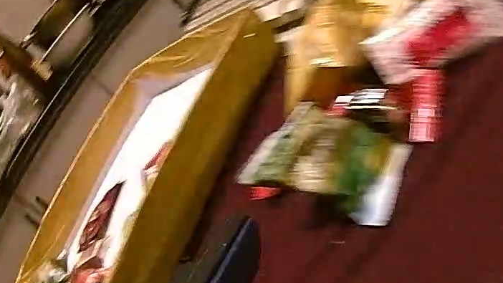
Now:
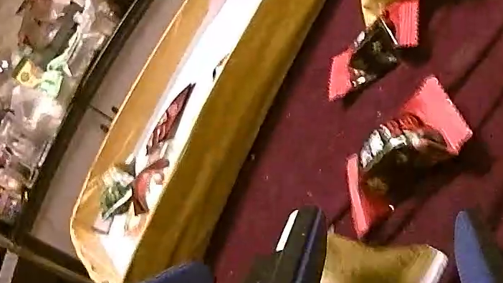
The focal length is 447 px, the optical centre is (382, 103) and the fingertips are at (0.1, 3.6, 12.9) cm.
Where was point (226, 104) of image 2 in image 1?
[164, 202]
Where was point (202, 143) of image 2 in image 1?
[141, 241]
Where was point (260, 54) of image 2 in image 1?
[193, 156]
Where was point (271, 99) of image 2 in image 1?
[207, 199]
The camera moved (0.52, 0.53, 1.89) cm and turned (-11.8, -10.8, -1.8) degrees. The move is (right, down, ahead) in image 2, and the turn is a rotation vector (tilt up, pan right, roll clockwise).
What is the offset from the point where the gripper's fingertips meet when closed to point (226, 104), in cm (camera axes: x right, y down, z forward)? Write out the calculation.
Match in image 1: (164, 202)
Lens distortion: too large to triangulate
Depth ~ 24.6 cm
Right of the camera ~ -9.0 cm
Down from the camera ~ 0.1 cm
From the fingertips = (right, down, depth) - fingertips = (-9.0, 0.1, 24.6) - (0.1, 3.6, 12.9) = (-9.1, -3.5, 11.7) cm
Is that point where the fingertips would close? no
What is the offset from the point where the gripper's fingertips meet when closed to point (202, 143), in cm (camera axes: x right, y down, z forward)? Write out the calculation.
Match in image 1: (141, 241)
Lens distortion: too large to triangulate
Depth ~ 23.4 cm
Right of the camera ~ -10.0 cm
Down from the camera ~ 2.3 cm
From the fingertips = (right, down, depth) - fingertips = (-10.0, 2.3, 23.4) - (0.1, 3.6, 12.9) = (-10.1, -1.3, 10.5) cm
Is that point where the fingertips would close? no
